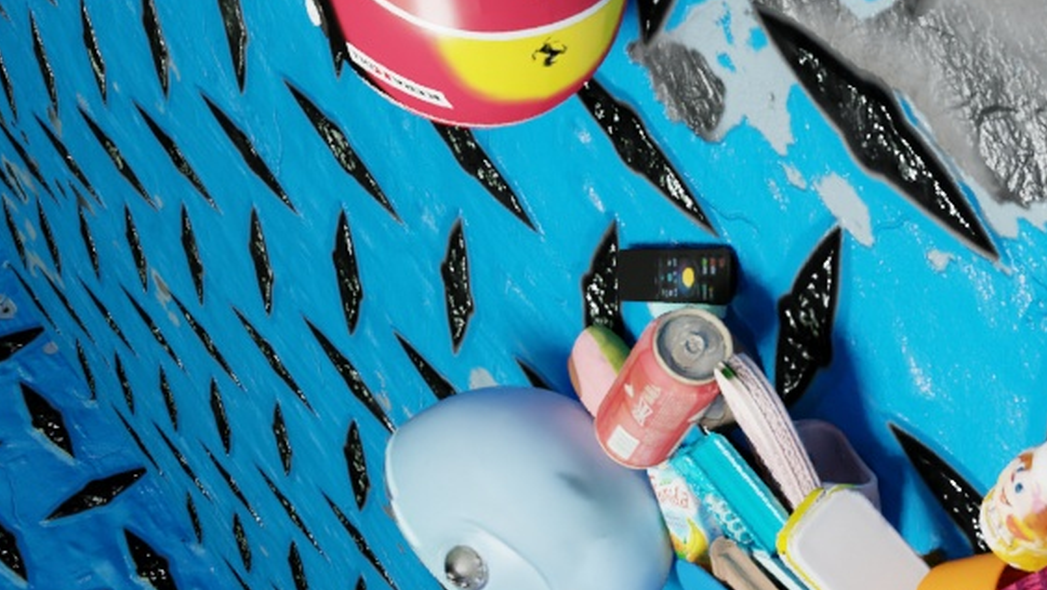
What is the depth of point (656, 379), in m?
1.176
